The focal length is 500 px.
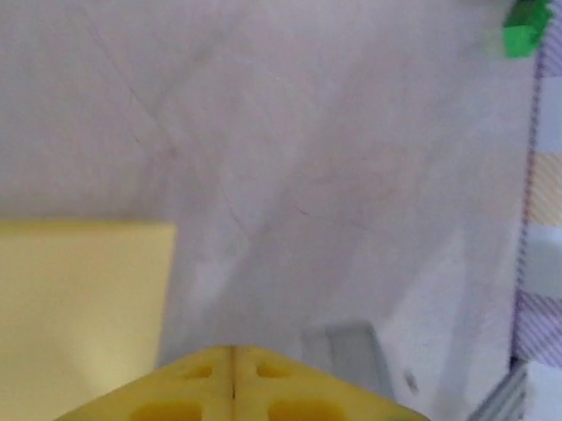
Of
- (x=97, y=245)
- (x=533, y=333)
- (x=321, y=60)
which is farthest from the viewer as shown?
(x=533, y=333)

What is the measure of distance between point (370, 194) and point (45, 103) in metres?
0.20

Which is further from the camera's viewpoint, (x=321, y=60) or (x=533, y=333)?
(x=533, y=333)

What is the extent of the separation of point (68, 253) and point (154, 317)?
46 mm

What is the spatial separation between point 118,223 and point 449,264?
314 mm

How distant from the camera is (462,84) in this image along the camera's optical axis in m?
0.38

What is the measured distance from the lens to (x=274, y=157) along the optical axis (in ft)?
0.74

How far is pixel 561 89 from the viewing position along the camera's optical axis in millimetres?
589

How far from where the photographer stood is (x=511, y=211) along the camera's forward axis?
1.734ft

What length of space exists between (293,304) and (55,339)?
12.6 centimetres

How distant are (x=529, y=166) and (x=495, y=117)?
0.21 meters

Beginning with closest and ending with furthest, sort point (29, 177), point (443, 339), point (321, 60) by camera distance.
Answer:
point (29, 177) → point (321, 60) → point (443, 339)

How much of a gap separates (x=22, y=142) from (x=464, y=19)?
338 mm

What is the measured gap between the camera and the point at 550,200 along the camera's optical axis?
61.9 cm

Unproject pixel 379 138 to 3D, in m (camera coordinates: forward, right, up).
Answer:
(0.296, 0.057, 0.042)

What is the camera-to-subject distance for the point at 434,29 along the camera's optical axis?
0.33 m

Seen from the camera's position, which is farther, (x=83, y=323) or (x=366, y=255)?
(x=366, y=255)

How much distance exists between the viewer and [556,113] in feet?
1.96

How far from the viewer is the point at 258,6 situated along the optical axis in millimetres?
202

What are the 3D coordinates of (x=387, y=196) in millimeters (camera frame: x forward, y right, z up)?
(315, 65, 9)

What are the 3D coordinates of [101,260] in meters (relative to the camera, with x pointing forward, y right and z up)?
(0.162, -0.061, -0.017)

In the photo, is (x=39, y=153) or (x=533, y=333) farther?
(x=533, y=333)

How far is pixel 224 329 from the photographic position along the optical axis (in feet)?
0.71
